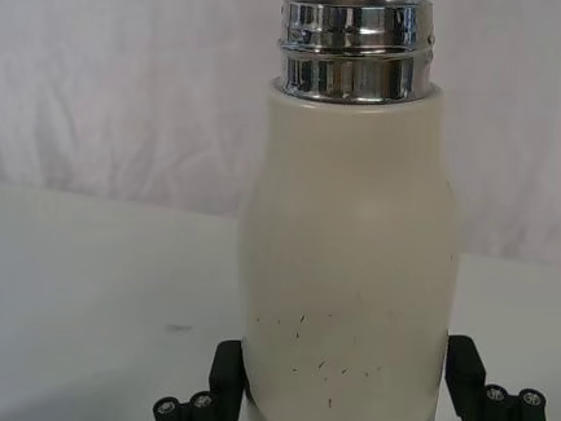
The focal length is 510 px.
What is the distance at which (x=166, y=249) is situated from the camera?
46.6 cm

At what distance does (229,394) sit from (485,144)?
37.9 centimetres

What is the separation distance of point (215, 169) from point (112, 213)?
0.386 feet

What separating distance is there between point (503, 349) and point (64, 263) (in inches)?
13.92

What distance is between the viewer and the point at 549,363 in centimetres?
31.6

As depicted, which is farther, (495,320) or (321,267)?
(495,320)

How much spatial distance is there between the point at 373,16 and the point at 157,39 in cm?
46.8

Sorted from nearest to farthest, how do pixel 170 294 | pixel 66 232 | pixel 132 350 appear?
1. pixel 132 350
2. pixel 170 294
3. pixel 66 232

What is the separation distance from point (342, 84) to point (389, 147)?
0.018m

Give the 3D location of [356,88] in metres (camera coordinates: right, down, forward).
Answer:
(0.018, -0.028, 0.115)

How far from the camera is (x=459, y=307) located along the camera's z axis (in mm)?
372

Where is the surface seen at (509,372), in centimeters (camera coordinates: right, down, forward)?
(14.4, 10.2, 31.1)

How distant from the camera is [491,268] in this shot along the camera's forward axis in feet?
1.363

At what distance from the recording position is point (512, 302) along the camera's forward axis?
0.374 m

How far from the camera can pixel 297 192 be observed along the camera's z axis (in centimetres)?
12.5

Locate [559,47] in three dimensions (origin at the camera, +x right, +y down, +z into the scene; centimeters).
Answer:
(23.2, -13.6, 40.0)

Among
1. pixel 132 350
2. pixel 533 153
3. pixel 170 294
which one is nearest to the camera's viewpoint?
pixel 132 350

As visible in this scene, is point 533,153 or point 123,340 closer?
point 123,340

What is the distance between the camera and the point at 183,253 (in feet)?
1.502

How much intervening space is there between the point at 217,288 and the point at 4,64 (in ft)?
1.376

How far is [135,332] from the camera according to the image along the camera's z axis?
36.6cm

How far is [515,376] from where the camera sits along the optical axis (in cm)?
30.8

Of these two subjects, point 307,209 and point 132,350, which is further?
point 132,350
